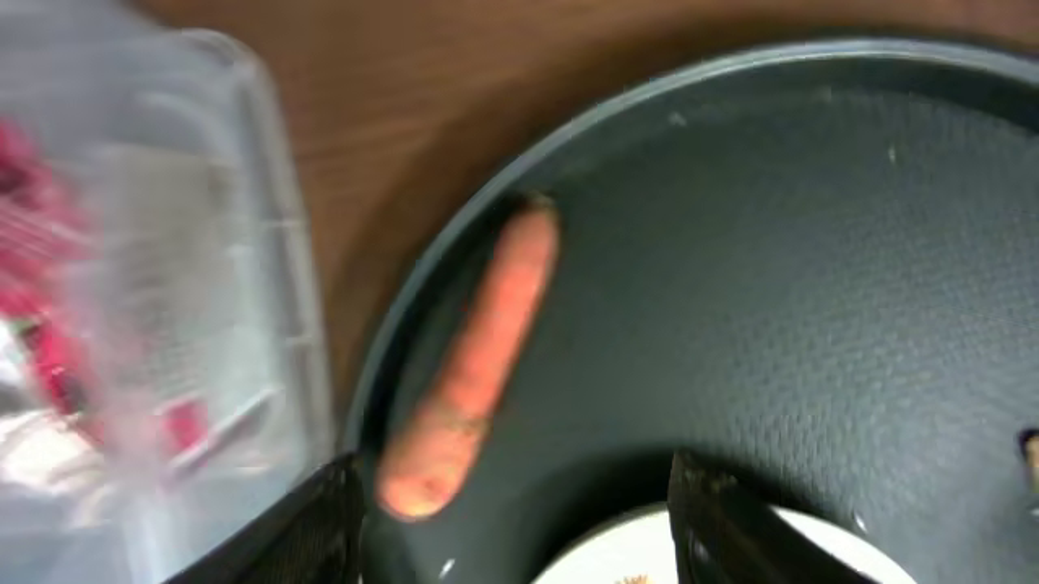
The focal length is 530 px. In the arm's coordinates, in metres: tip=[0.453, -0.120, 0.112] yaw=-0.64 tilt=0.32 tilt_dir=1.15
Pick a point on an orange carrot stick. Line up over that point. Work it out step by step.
Orange carrot stick: pixel (479, 357)
Going straight down, the gripper lands at: (539, 337)
Error right in the picture: about -0.020 m
Error up in the picture: about -0.003 m
Picture right, in the arm's axes = (cos(yaw), sin(yaw)) = (cos(-0.64), sin(-0.64)) = (0.802, -0.597)
Picture up, in the arm's axes = (-sin(yaw), cos(yaw)) = (0.597, 0.802)
Move = error right * picture right + error up * picture up = -0.020 * (0.802, -0.597) + (-0.003) * (0.597, 0.802) = (-0.018, 0.010) m
Goal = tip + move = (0.453, -0.120) + (-0.018, 0.010) = (0.435, -0.110) m
Distance to move = sqrt((-0.018)^2 + 0.010^2) = 0.021 m
Lined up before the move (within 0.02 m)? 0.021 >= 0.02, so no
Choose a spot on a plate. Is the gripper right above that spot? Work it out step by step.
Plate: pixel (651, 549)
Going straight down, the gripper lands at: (539, 337)
Error right in the picture: about 0.047 m
Error up in the picture: about -0.083 m
Picture right, in the arm's axes = (cos(yaw), sin(yaw)) = (cos(-0.64), sin(-0.64)) = (0.802, -0.597)
Picture up, in the arm's axes = (-sin(yaw), cos(yaw)) = (0.597, 0.802)
Move = error right * picture right + error up * picture up = 0.047 * (0.802, -0.597) + (-0.083) * (0.597, 0.802) = (-0.012, -0.095) m
Goal = tip + move = (0.453, -0.120) + (-0.012, -0.095) = (0.441, -0.215) m
Distance to move = sqrt((-0.012)^2 + (-0.095)^2) = 0.096 m
Lined up (within 0.02 m)? 0.096 >= 0.02, so no
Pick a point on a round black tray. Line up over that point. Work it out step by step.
Round black tray: pixel (780, 244)
Going straight down, the gripper lands at: (539, 337)
Error right in the picture: about 0.091 m
Error up in the picture: about 0.039 m
Picture right, in the arm's axes = (cos(yaw), sin(yaw)) = (cos(-0.64), sin(-0.64)) = (0.802, -0.597)
Picture up, in the arm's axes = (-sin(yaw), cos(yaw)) = (0.597, 0.802)
Move = error right * picture right + error up * picture up = 0.091 * (0.802, -0.597) + 0.039 * (0.597, 0.802) = (0.096, -0.023) m
Goal = tip + move = (0.453, -0.120) + (0.096, -0.023) = (0.549, -0.143) m
Distance to move = sqrt(0.096^2 + (-0.023)^2) = 0.099 m
Lined up before the move (within 0.02 m)? 0.099 >= 0.02, so no
